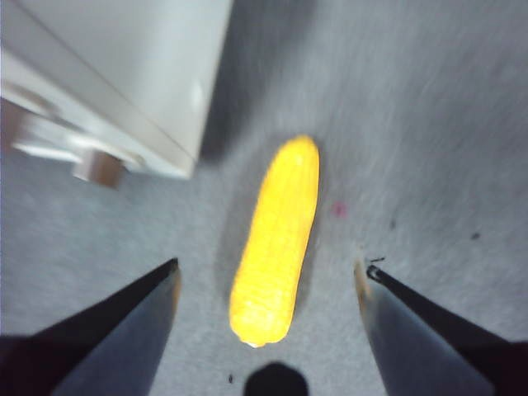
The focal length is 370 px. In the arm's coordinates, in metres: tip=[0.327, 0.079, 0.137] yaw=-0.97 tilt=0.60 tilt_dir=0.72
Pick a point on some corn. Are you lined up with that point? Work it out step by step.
Corn: at (275, 234)
Spot straight below the gripper: (280, 273)
Gap right in the image ≈ -0.003 m
Gap up in the image ≈ 0.023 m
Image right, in the arm's axes = (cos(yaw), sin(yaw)) = (cos(-0.97), sin(-0.97)) = (0.565, -0.825)
Image up, in the arm's axes = (-sin(yaw), cos(yaw)) = (0.825, 0.565)
Move = gap right × image right + gap up × image up = -0.003 × (0.565, -0.825) + 0.023 × (0.825, 0.565) = (0.017, 0.015) m
Goal = tip + move = (0.327, 0.079) + (0.017, 0.015) = (0.344, 0.094) m
Length of the move = √(0.017² + 0.015²) = 0.023 m
Lined up (within 0.02 m)? 0.023 ≥ 0.02, so no
